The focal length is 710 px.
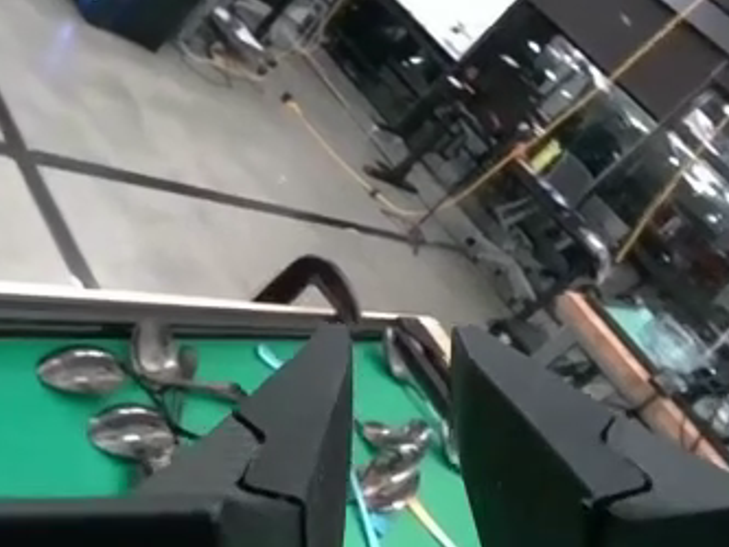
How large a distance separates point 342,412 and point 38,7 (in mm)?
3157

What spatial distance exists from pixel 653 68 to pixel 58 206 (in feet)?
12.88

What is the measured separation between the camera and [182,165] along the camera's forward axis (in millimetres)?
2732

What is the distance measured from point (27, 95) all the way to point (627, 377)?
200.7cm

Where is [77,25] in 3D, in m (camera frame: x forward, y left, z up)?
(2.904, 1.221, 1.056)

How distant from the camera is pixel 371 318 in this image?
786 millimetres

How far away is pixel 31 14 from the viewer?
2.66 meters

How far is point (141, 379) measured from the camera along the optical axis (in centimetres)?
46.4

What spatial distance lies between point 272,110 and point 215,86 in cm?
46.4

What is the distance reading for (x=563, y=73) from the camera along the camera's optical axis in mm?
4568

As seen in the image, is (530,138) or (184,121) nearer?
(184,121)

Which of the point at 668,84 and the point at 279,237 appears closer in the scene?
the point at 279,237

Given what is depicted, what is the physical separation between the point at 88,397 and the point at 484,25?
16.469ft

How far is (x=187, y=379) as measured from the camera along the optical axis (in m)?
0.49

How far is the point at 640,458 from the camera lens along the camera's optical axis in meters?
0.07

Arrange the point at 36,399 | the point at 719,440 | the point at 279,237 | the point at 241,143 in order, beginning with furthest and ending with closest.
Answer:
the point at 241,143
the point at 279,237
the point at 719,440
the point at 36,399

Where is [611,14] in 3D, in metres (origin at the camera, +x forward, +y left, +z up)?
(4.685, -1.642, 1.730)

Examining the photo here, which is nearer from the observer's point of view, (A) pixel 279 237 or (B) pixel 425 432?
(B) pixel 425 432

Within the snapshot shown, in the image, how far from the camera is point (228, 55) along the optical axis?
13.193ft

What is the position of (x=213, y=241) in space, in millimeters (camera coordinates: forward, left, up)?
(2495, 538, 115)

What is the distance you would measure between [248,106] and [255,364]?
11.013ft

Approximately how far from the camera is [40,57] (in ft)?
8.11

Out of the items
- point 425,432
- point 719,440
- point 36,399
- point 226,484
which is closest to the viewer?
point 226,484
